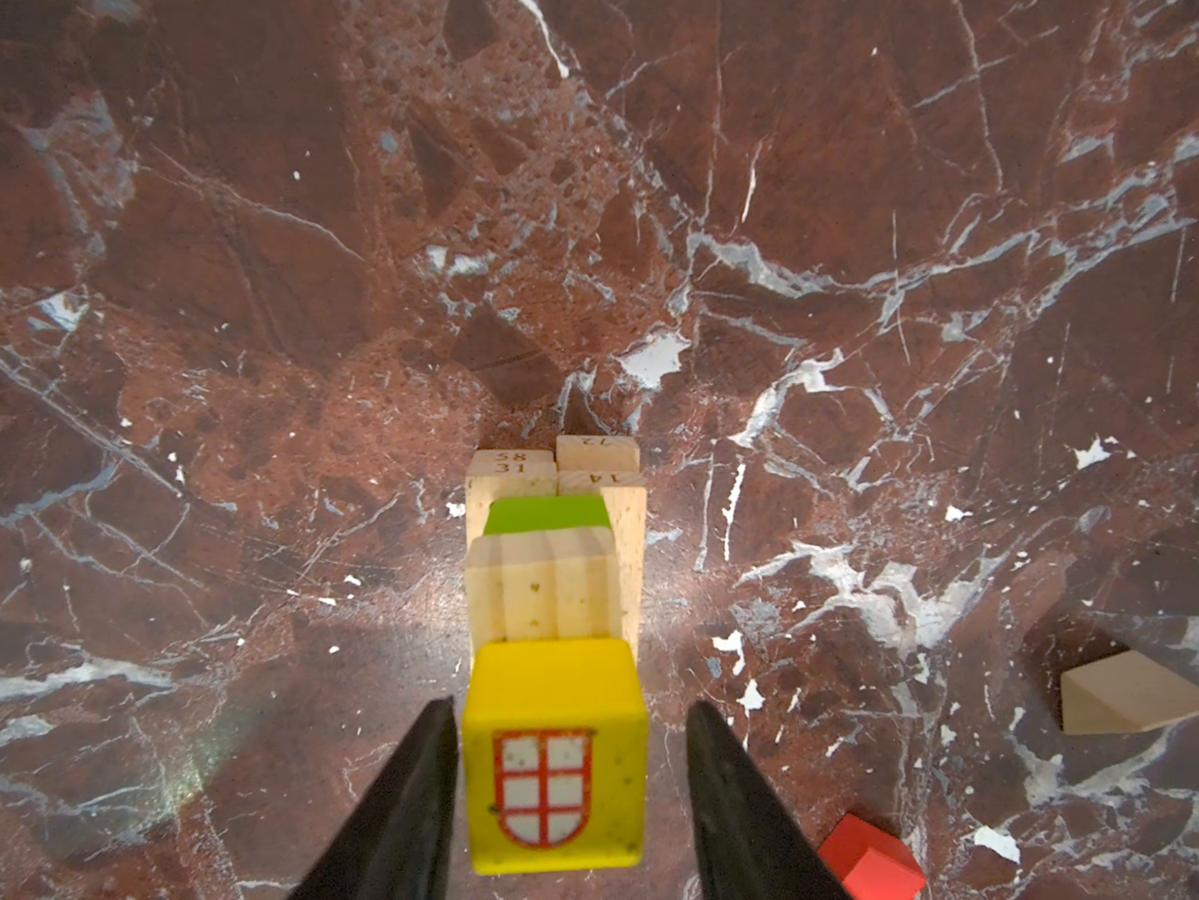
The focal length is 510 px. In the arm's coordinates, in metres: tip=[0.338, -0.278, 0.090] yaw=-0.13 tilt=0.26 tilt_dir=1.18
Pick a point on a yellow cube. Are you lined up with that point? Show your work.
Yellow cube: pixel (555, 750)
Where the gripper would land: (572, 737)
Offset right in the picture ≈ -0.004 m
Offset up in the picture ≈ 0.010 m (measured parallel to the ground, though from here the point appears below the landing spot)
Picture right, in the arm's axes = (cos(yaw), sin(yaw)) = (cos(-0.13), sin(-0.13)) = (0.992, -0.130)
Picture up, in the arm's axes = (-sin(yaw), cos(yaw)) = (0.130, 0.992)
Move = offset right · picture right + offset up · picture up = -0.004 · (0.992, -0.130) + 0.010 · (0.130, 0.992) = (-0.003, 0.010) m
Target = tip + move = (0.338, -0.278) + (-0.003, 0.010) = (0.335, -0.268) m
Distance to move = √((-0.003)² + 0.010²) = 0.010 m
Lined up (within 0.02 m)? 0.010 < 0.02, so yes
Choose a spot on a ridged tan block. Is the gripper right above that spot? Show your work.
Ridged tan block: pixel (541, 593)
Where the gripper would land: (572, 737)
Offset right in the picture ≈ -0.005 m
Offset up in the picture ≈ 0.024 m
Picture right, in the arm's axes = (cos(yaw), sin(yaw)) = (cos(-0.13), sin(-0.13)) = (0.992, -0.130)
Picture up, in the arm's axes = (-sin(yaw), cos(yaw)) = (0.130, 0.992)
Move = offset right · picture right + offset up · picture up = -0.005 · (0.992, -0.130) + 0.024 · (0.130, 0.992) = (-0.002, 0.024) m
Target = tip + move = (0.338, -0.278) + (-0.002, 0.024) = (0.336, -0.254) m
Distance to move = √((-0.002)² + 0.024²) = 0.024 m
Lined up (within 0.02 m)? 0.024 ≥ 0.02, so no
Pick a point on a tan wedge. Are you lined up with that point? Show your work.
Tan wedge: pixel (1133, 696)
Where the gripper would land: (572, 737)
Offset right in the picture ≈ 0.203 m
Offset up in the picture ≈ -0.051 m (measured parallel to the ground, though from here the point appears above the landing spot)
Picture right, in the arm's axes = (cos(yaw), sin(yaw)) = (cos(-0.13), sin(-0.13)) = (0.992, -0.130)
Picture up, in the arm's axes = (-sin(yaw), cos(yaw)) = (0.130, 0.992)
Move = offset right · picture right + offset up · picture up = 0.203 · (0.992, -0.130) + (-0.051) · (0.130, 0.992) = (0.195, -0.077) m
Target = tip + move = (0.338, -0.278) + (0.195, -0.077) = (0.533, -0.355) m
Distance to move = √(0.195² + (-0.077)²) = 0.210 m
Lined up (within 0.02 m)? 0.210 ≥ 0.02, so no
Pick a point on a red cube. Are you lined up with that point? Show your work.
Red cube: pixel (873, 857)
Where the gripper would land: (572, 737)
Offset right in the picture ≈ 0.119 m
Offset up in the picture ≈ -0.116 m
Picture right, in the arm's axes = (cos(yaw), sin(yaw)) = (cos(-0.13), sin(-0.13)) = (0.992, -0.130)
Picture up, in the arm's axes = (-sin(yaw), cos(yaw)) = (0.130, 0.992)
Move = offset right · picture right + offset up · picture up = 0.119 · (0.992, -0.130) + (-0.116) · (0.130, 0.992) = (0.103, -0.131) m
Target = tip + move = (0.338, -0.278) + (0.103, -0.131) = (0.441, -0.409) m
Distance to move = √(0.103² + (-0.131)²) = 0.167 m
Lined up (within 0.02 m)? 0.167 ≥ 0.02, so no
